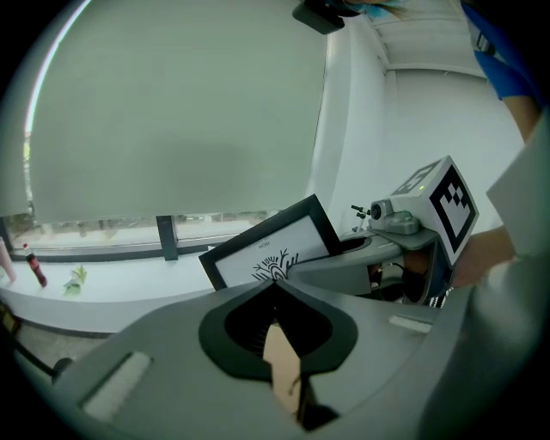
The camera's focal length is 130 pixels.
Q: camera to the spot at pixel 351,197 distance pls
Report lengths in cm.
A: 107.9 centimetres
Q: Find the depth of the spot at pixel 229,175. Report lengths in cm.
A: 62.2 centimetres
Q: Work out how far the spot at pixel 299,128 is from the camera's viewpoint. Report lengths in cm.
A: 75.3 centimetres
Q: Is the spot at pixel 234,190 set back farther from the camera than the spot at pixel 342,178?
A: nope
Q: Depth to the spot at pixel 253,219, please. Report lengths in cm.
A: 103.5 centimetres
